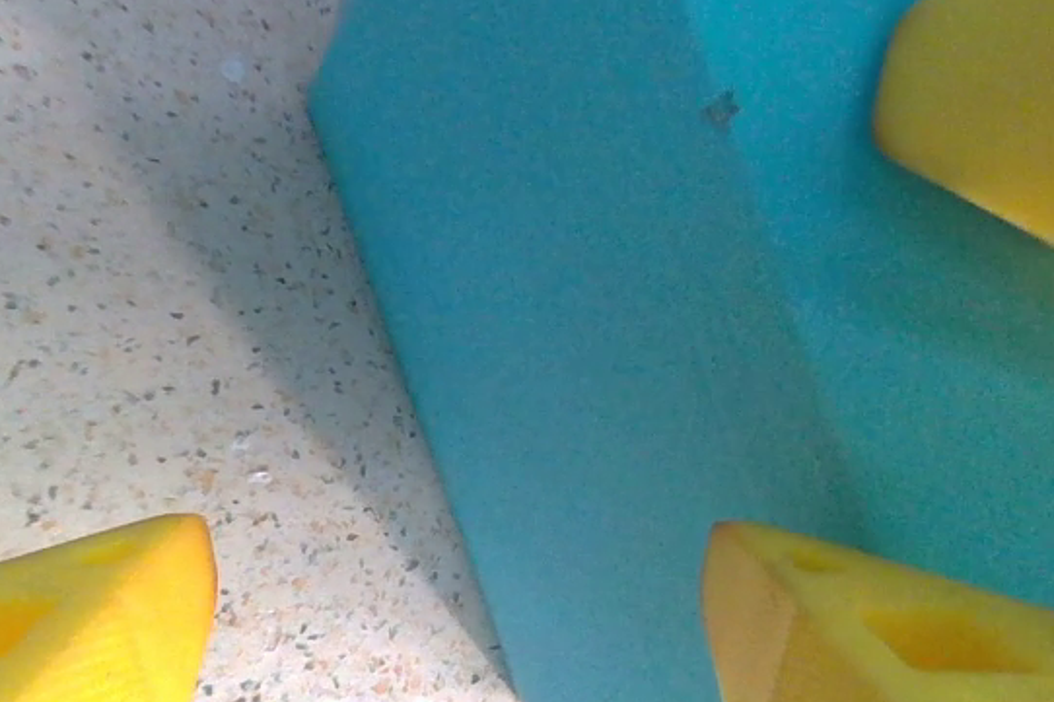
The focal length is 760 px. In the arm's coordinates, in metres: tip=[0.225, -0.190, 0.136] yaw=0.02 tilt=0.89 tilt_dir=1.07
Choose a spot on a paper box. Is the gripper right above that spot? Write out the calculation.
Paper box: pixel (605, 304)
Where the gripper would land: (212, 521)
Error right in the picture: about 0.034 m
Error up in the picture: about 0.038 m
Picture right, in the arm's axes = (cos(yaw), sin(yaw)) = (cos(0.02), sin(0.02)) = (1.000, 0.020)
Picture up, in the arm's axes = (-sin(yaw), cos(yaw)) = (-0.020, 1.000)
Move = error right * picture right + error up * picture up = 0.034 * (1.000, 0.020) + 0.038 * (-0.020, 1.000) = (0.033, 0.039) m
Goal = tip + move = (0.225, -0.190) + (0.033, 0.039) = (0.258, -0.151) m
Distance to move = sqrt(0.033^2 + 0.039^2) = 0.051 m
Lined up (within 0.02 m)? 0.051 >= 0.02, so no
